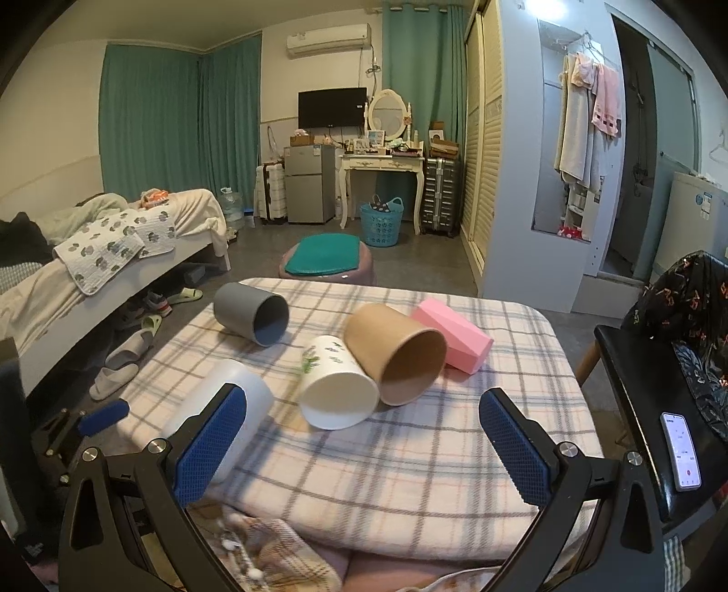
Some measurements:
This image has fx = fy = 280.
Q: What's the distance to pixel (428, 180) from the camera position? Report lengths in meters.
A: 2.205 meters
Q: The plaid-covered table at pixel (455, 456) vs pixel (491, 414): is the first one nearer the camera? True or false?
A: false
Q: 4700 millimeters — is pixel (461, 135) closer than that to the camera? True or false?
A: true
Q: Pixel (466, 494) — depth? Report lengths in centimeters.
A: 18.9 centimeters
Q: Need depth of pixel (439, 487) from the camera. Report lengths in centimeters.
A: 19.9 centimeters
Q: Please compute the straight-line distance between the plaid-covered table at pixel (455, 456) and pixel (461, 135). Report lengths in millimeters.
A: 2803 millimeters
